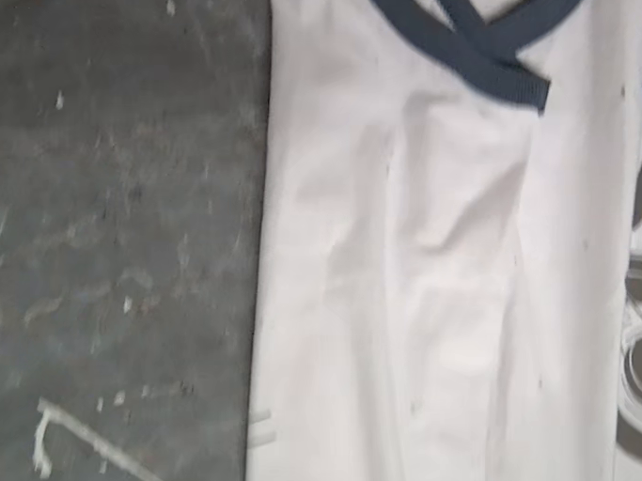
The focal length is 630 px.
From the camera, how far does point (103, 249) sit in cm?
26.1

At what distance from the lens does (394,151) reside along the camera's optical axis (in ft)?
0.96

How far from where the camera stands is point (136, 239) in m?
0.27

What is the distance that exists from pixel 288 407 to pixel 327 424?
0.062 feet

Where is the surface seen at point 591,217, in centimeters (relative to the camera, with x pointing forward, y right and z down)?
(31.4, 14.0, -1.1)

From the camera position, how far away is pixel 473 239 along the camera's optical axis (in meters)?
0.30

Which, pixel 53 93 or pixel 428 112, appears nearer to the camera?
pixel 53 93

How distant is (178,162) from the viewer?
0.892 feet

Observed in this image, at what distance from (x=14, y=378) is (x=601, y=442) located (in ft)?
0.87

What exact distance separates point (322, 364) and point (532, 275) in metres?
0.11

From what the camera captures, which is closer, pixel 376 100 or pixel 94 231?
pixel 94 231

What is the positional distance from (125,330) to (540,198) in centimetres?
20.1

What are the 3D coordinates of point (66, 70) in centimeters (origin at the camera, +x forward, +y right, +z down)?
(26.6, -10.0, -6.2)

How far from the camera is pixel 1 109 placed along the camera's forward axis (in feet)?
0.85

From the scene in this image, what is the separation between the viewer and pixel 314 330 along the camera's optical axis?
275mm

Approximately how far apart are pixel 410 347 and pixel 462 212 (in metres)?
0.07

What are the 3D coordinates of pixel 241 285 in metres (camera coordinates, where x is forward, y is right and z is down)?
(0.272, -0.032, 0.018)

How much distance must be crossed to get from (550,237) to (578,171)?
0.121 feet

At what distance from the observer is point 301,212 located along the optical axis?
279 millimetres

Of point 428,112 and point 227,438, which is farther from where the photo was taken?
point 428,112

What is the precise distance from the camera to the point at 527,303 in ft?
0.98
